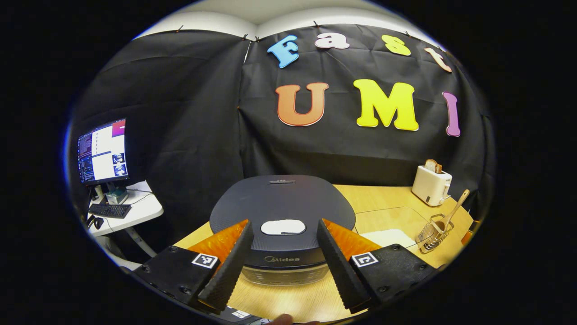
[request] what is distance of the rice cooker at [281, 207] to the camera
Measure in cm. A rough figure will do.
[reply] 19 centimetres
[request] What's the depth to the point at [383, 156]? Measure in cm. A rough figure will do.
[reply] 59 centimetres
[request] Checking: how far is the pale button at [283, 226] from my camera right now? Measure in cm. A rough figure will do.
[reply] 15 centimetres
[request] Nearer to camera: the point at [335, 67], or the point at [219, 116]?
[reply] the point at [335, 67]
[request] dist the rice cooker at [281, 207] to the pale button at [283, 226]? Measure in cm. A rough figure will do.
[reply] 4 centimetres
[request] What's the straight distance from the point at [219, 116] over to the point at [395, 171]? Measure in cm. A rough figure will do.
[reply] 108 centimetres
[request] Any idea how far the point at [335, 67] is from the point at [250, 67]? Measure in cm. A rough figure will do.
[reply] 61 centimetres
